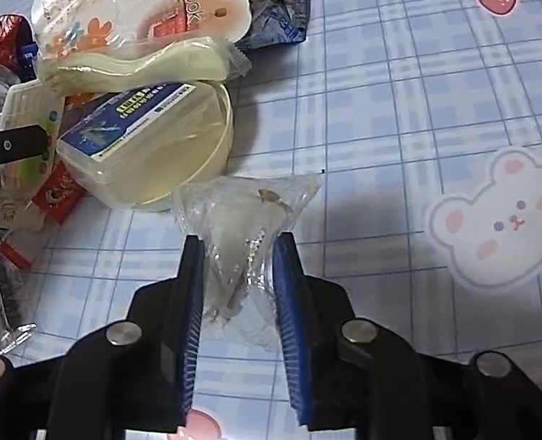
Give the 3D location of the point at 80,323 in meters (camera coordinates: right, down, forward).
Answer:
(-0.093, 0.055, 0.203)

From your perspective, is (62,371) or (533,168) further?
(533,168)

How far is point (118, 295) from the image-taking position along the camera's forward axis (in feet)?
0.670

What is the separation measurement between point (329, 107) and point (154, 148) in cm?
8.9

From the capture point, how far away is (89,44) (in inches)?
10.04

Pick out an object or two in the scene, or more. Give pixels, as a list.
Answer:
- crinkly clear wrapper (249, 216)

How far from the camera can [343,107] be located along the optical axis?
215mm

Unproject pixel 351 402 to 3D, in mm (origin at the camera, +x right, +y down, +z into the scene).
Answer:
(14, 33, 73)

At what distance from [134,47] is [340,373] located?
0.222 m

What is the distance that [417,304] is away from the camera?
0.524 feet

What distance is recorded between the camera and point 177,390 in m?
0.073

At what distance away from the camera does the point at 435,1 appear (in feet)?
0.751

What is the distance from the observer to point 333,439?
0.477ft

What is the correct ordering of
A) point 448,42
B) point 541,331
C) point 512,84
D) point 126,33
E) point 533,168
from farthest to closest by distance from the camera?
point 126,33 → point 448,42 → point 512,84 → point 533,168 → point 541,331

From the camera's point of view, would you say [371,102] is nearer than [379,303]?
No

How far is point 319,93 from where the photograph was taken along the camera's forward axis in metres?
0.224

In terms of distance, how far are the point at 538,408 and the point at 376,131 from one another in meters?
0.159

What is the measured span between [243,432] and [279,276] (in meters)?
0.085
